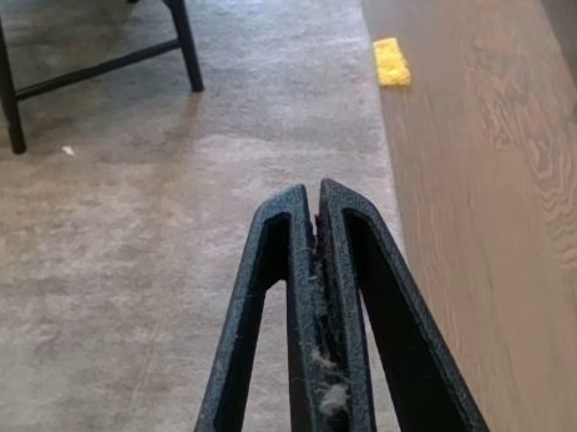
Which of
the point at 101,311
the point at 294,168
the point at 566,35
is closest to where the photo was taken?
the point at 101,311

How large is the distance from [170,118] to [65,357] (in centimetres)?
58.5

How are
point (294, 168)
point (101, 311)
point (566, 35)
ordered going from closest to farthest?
point (101, 311) < point (294, 168) < point (566, 35)

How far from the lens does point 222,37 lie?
1859 mm

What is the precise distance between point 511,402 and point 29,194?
950 mm

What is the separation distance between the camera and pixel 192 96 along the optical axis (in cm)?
173.2

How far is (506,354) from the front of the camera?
1.339m

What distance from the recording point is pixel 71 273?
1.426 metres

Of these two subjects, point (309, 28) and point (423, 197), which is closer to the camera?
point (423, 197)

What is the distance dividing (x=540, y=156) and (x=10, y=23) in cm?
121.5

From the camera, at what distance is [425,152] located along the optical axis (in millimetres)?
1639

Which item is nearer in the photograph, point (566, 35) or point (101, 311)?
point (101, 311)

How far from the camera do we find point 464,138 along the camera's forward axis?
1.667 m

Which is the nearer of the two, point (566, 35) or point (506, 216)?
point (506, 216)

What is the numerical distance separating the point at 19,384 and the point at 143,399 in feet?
0.678

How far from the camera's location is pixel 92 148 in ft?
5.339

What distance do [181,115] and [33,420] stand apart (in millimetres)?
717

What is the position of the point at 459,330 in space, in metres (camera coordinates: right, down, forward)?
(0.283, 0.192, 1.369)

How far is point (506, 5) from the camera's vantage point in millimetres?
1965

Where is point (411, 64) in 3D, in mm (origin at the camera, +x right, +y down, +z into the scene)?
(267, -333, 1820)

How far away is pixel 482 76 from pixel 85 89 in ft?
2.812

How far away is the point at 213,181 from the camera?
1.571 m

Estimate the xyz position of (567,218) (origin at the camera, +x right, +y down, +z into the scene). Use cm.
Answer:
(51.4, 0.6, 153.4)
